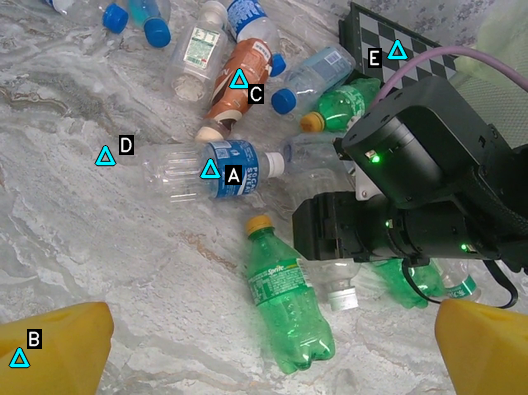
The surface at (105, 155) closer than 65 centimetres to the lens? yep
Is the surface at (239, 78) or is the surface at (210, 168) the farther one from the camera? the surface at (239, 78)
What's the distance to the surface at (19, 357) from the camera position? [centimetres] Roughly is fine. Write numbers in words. six centimetres
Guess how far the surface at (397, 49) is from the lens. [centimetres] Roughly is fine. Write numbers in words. fifty-nine centimetres
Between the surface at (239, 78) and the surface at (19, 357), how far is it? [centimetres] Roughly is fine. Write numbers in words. thirty-eight centimetres
